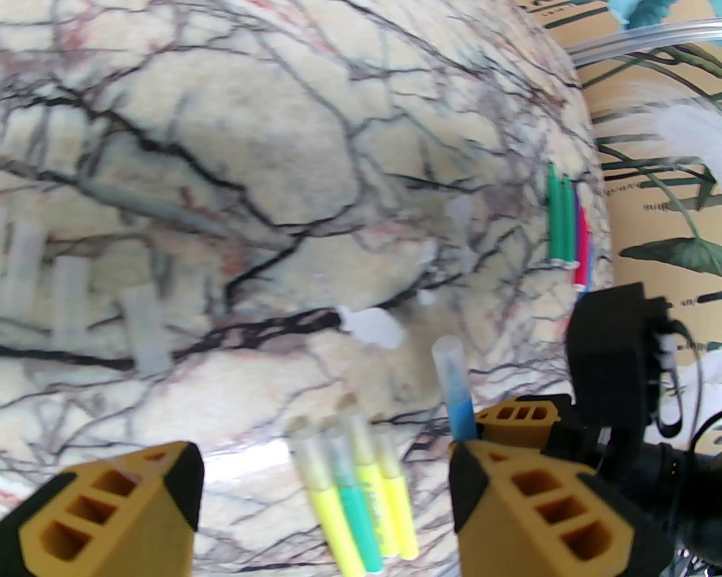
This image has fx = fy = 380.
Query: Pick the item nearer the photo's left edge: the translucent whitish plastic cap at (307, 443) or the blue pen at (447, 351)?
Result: The translucent whitish plastic cap
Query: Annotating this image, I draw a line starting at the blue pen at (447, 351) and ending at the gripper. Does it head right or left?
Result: Left
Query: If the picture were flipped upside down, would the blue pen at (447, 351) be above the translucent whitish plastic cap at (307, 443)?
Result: No
